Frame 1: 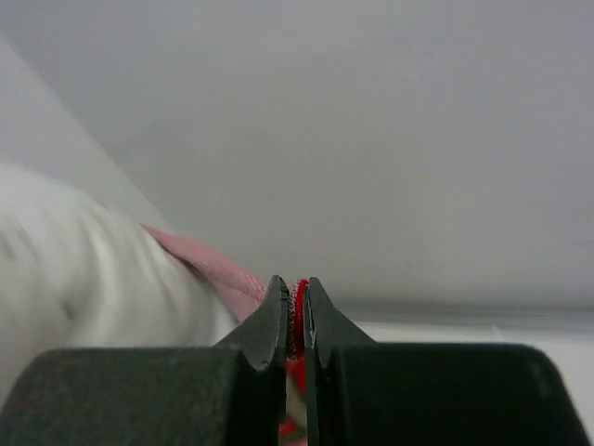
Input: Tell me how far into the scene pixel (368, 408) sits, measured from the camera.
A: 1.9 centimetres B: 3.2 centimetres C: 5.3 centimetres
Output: B
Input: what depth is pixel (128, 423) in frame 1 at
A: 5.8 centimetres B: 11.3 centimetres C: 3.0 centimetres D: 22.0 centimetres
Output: C
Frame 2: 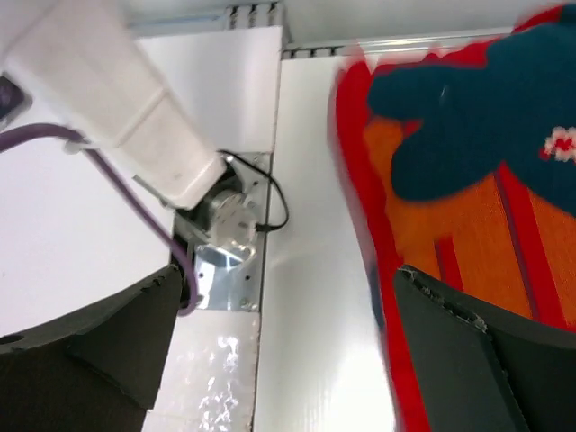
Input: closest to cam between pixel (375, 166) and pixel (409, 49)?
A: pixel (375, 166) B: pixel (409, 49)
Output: A
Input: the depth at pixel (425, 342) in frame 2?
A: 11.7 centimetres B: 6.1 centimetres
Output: A
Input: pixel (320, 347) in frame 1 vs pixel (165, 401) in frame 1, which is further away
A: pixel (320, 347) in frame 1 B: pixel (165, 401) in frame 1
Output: A
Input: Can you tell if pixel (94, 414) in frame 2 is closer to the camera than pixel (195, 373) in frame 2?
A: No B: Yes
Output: B
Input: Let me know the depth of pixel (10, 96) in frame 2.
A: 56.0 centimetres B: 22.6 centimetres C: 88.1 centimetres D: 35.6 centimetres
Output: A
